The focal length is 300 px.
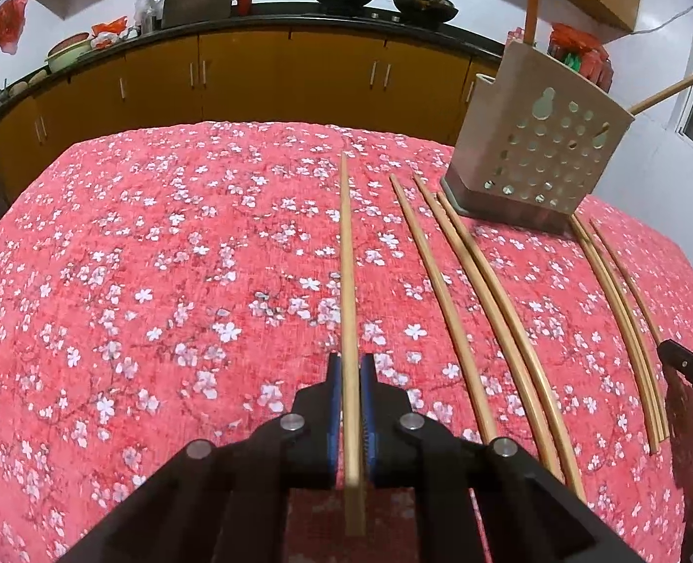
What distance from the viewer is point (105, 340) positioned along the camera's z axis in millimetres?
116

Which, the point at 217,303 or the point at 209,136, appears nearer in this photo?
the point at 217,303

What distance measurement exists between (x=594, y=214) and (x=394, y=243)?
0.328m

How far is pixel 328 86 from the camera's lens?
1.064 meters

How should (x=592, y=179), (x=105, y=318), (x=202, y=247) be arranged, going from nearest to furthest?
(x=105, y=318)
(x=202, y=247)
(x=592, y=179)

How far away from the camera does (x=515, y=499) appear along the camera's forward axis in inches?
1.81

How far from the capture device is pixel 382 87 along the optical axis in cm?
107.8

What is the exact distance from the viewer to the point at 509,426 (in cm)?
11.7

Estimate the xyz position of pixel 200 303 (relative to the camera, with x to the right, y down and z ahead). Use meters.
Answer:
(-0.074, 0.011, 0.140)

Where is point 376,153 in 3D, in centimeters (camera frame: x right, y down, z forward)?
(2.8, -12.2, 27.0)

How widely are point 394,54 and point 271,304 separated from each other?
4.120ft

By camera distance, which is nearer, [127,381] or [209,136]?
[127,381]

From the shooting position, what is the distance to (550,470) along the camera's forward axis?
100 mm

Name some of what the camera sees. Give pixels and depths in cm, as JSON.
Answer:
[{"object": "beige perforated utensil holder", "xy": [539, 151], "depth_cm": 17.4}, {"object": "wooden chopstick", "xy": [346, 274], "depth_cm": 15.0}, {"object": "red floral tablecloth", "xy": [154, 264], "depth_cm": 15.1}]

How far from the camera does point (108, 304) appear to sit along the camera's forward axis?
13.0 centimetres

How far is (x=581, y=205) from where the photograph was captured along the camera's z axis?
304 mm

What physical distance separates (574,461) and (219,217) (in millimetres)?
253

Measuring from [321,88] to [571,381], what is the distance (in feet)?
4.232
